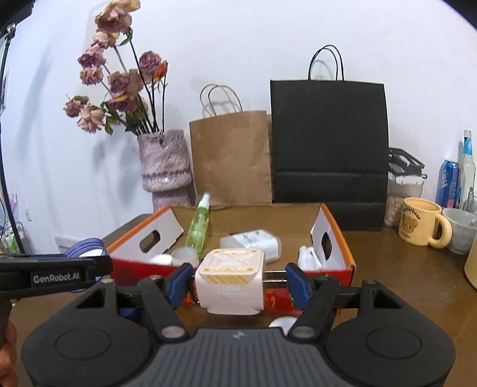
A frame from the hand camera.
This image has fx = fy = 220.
Which edge should a side-to-side scan start from, right or left, if the yellow mug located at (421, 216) is meant to come after the white charger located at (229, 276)?
Left.
If a background remover erased everything farther away than the nearer of the yellow mug and the white charger, would the yellow mug be erased?
Yes.
A list sorted from nearest to farthest from the camera puts the yellow mug before the white charger. Is that order correct or wrong?
Wrong.
Which side edge of the image is the white charger not nearer to than the yellow mug, left or right?
Right.
Scanning the photo from top to bottom, which of the white charger or the yellow mug would you reach first?
The yellow mug.
